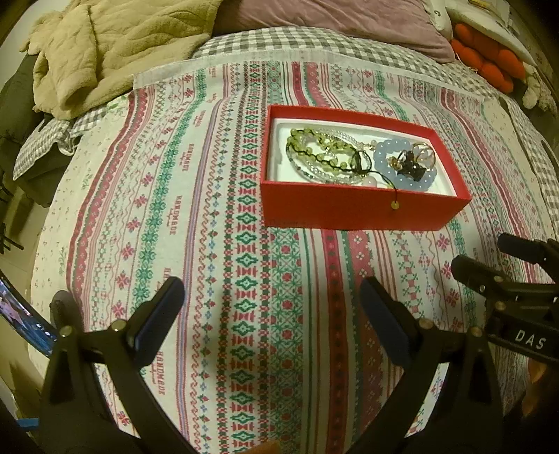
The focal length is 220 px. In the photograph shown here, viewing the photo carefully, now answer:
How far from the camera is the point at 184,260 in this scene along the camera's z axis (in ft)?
0.545

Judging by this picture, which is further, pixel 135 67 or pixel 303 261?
pixel 135 67

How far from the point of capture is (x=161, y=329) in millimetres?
73

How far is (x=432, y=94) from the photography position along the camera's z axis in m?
0.278

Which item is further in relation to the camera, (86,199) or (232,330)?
(86,199)

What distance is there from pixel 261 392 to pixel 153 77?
1.505ft

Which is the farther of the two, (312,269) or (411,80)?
(411,80)

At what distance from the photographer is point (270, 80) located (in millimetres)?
296

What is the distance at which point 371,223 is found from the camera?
0.163 metres

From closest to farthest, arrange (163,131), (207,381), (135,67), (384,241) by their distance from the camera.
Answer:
1. (207,381)
2. (384,241)
3. (163,131)
4. (135,67)

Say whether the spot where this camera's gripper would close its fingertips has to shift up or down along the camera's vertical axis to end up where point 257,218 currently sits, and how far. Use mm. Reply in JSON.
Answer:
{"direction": "up", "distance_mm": 36}

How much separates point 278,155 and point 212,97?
0.221 m

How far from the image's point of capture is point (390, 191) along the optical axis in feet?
0.411

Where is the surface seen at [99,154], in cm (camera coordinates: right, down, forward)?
(-29.2, -11.1, 26.9)

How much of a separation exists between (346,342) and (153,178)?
24.0 centimetres

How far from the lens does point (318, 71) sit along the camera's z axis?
11.36 inches

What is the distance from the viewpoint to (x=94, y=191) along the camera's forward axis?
227 mm

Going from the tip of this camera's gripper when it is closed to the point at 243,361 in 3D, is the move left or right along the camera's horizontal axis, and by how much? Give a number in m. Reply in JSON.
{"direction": "left", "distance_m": 0.018}

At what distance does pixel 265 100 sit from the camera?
0.886 ft

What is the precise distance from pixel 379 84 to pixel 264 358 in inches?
16.36

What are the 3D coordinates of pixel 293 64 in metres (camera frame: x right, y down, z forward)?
(0.038, -0.258, 0.287)

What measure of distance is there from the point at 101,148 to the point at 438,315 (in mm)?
517

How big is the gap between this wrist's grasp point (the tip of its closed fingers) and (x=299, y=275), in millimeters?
37

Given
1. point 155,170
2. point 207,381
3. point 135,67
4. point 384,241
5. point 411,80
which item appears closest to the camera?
point 207,381

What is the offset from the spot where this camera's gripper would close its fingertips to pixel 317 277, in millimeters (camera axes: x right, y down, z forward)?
(36, 9, 27)

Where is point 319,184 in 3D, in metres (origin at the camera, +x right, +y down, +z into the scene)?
(0.030, -0.021, 0.127)
